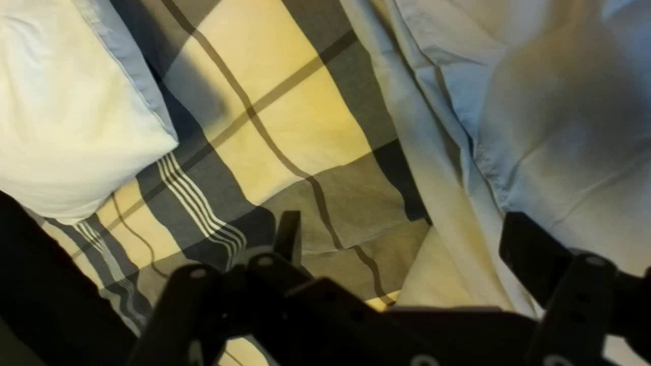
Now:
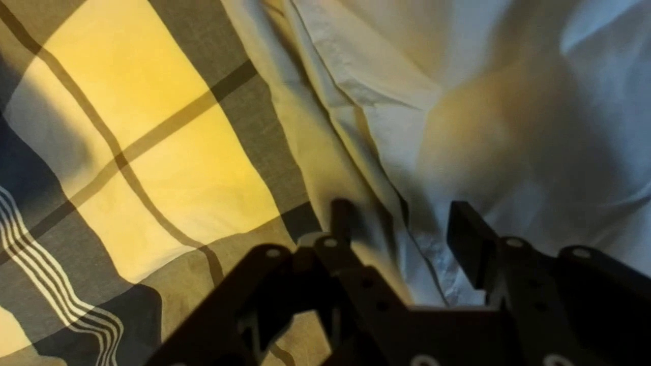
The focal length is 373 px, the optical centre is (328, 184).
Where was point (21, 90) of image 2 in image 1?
[178, 61]
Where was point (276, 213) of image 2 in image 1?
[369, 150]
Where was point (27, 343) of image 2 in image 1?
[178, 250]
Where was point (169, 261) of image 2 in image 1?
[283, 188]
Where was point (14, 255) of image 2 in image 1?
[169, 184]
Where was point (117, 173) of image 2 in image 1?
[247, 121]
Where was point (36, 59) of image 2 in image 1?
[191, 38]
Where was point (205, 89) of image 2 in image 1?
[315, 55]
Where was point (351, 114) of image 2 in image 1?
[431, 72]
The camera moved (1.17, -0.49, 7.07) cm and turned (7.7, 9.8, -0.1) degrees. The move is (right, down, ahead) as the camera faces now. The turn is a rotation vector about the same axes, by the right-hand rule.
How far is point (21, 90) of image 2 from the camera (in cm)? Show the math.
In image 1: (178, 61)
Lens distortion: small
With the camera's turn undone = (178, 61) rotated by (-7.7, -9.8, 0.1) degrees = (105, 106)
Disparity in x = 105 − 21 = 84 px
Pixels from centre = 105 − 328 = -223 px
Depth = (focal length × move right − pixels from centre × move ahead) / disparity = (373 × 1.17 − (-223) × 7.07) / 84 = (436.41 − (-1576.61)) / 84 = 2013.02 / 84 = 24.0 cm
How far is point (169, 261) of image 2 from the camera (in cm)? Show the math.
In image 1: (283, 188)
Lens distortion: small
With the camera's turn undone = (283, 188) rotated by (-7.7, -9.8, 0.1) degrees = (215, 240)
Disparity in x = 215 − 169 = 46 px
Pixels from centre = 215 − 328 = -113 px
Depth = (focal length × move right − pixels from centre × move ahead) / disparity = (373 × 1.17 − (-113) × 7.07) / 46 = (436.41 − (-798.91)) / 46 = 1235.32 / 46 = 26.9 cm
